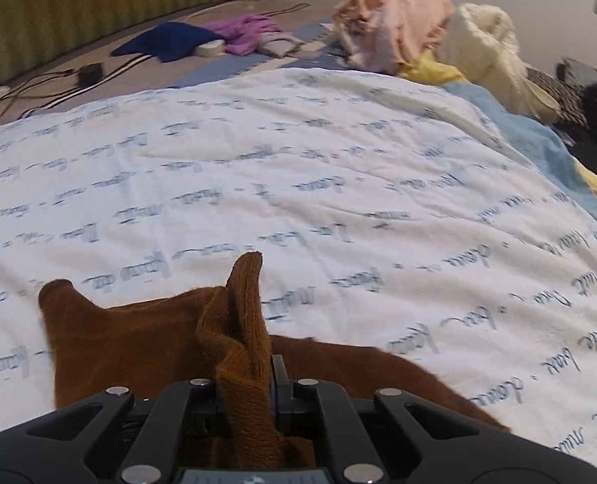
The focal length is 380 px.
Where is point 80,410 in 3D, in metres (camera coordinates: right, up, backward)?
(-0.050, -0.039, -0.072)

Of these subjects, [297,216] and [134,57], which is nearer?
[297,216]

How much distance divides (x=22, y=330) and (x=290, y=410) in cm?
25.2

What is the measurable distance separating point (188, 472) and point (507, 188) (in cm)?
43.5

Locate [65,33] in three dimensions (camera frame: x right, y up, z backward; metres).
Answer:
(-0.666, 0.649, -0.851)

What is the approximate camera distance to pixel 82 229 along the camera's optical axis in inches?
12.32

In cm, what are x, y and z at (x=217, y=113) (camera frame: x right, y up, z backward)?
(-9.8, 16.4, -45.4)

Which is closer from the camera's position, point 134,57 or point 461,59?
point 461,59

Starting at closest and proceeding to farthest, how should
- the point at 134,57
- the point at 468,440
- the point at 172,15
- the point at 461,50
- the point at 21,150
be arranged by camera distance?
the point at 468,440, the point at 21,150, the point at 461,50, the point at 134,57, the point at 172,15

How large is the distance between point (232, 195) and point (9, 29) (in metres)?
0.930

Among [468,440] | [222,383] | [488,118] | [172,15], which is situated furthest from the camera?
[172,15]

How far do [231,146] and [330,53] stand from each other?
26.08 inches

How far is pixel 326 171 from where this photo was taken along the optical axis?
1.311 ft

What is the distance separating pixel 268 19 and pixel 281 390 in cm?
105.7

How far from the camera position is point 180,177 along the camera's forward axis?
0.368 m

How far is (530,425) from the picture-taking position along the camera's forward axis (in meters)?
0.218

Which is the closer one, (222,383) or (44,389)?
(222,383)

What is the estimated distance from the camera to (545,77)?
74.2cm

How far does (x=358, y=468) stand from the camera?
0.196 ft

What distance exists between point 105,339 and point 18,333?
3.21 inches

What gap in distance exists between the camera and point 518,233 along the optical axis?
34.5 cm

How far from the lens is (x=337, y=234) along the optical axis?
1.104 feet

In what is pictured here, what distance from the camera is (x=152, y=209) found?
0.336 m
